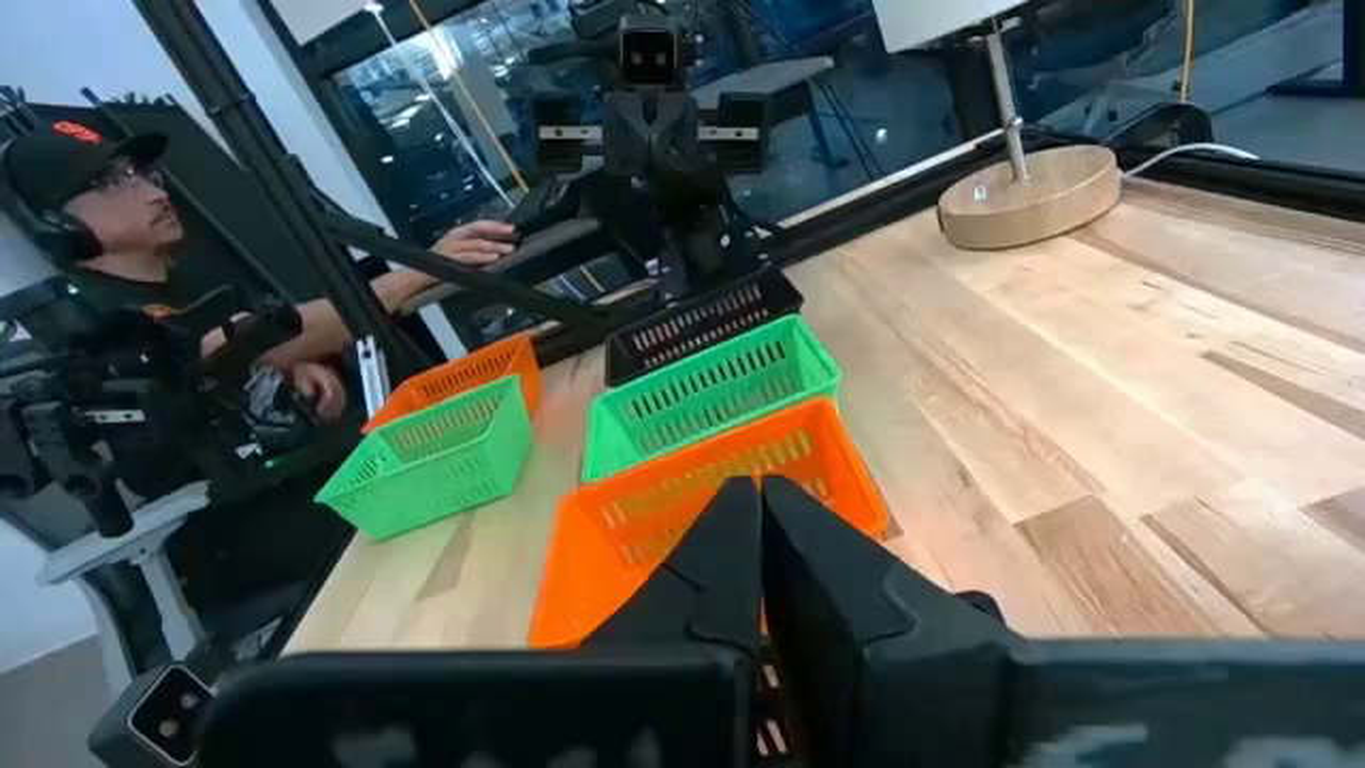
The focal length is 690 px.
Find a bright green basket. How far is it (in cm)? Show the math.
Pixel: (434, 466)
Edges: (327, 504), (530, 426)
Span in the image = √((530 − 327)² + (504 − 426)²) = 217 px
Physical span ≈ 16.1 cm
Depth = focal length × physical span / span in the image = 690 × 16.1 / 217 = 51.2 cm
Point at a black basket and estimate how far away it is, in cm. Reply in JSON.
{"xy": [760, 297], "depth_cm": 58.9}
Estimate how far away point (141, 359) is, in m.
0.717
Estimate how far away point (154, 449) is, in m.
0.752
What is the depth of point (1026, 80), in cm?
321.3
